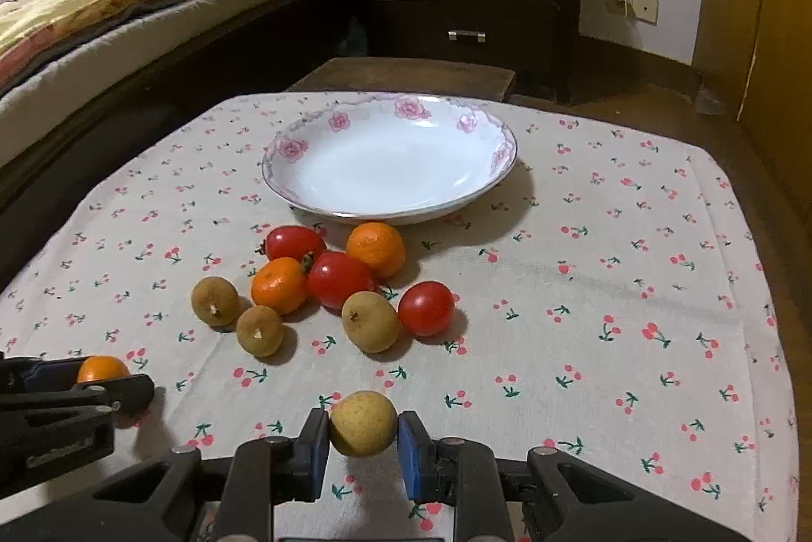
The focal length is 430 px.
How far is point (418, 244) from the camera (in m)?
0.261
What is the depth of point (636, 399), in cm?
17.8
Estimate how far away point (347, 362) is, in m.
0.219
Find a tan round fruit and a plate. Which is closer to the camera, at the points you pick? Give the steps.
Tan round fruit: at (364, 420), depth ~ 13.5 cm
Plate: at (380, 157), depth ~ 32.7 cm
Comparison: 13.5 < 32.7
Closer to the camera: tan round fruit
